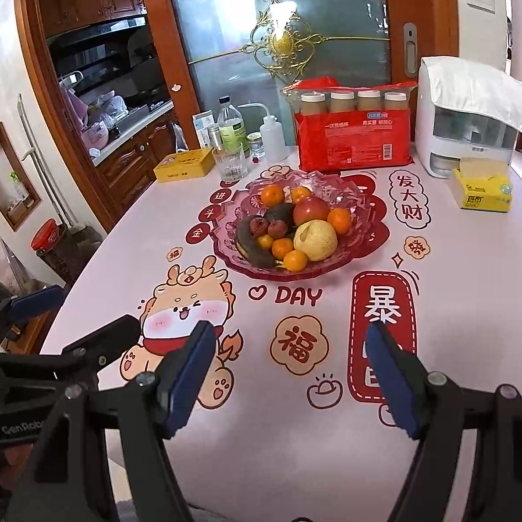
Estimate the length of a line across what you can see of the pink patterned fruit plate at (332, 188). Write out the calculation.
True size ≈ 26.3 cm
Edge pixels: (210, 234), (369, 217)
Size in the image = √((369 - 210)² + (234 - 217)²) = 160 px
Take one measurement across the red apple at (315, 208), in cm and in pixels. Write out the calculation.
True size ≈ 6.3 cm
Edge pixels: (293, 212), (329, 206)
Size in the image = √((329 - 293)² + (212 - 206)²) = 36 px
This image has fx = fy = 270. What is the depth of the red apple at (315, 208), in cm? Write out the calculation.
Depth = focal length × true size / size in the image = 270 × 6.3 / 36 = 47.2 cm
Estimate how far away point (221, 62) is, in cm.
63.7
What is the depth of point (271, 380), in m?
0.323
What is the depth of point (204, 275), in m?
0.465
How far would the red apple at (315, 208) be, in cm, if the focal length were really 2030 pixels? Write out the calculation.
Depth = focal length × true size / size in the image = 2030 × 6.3 / 36 = 355.2 cm
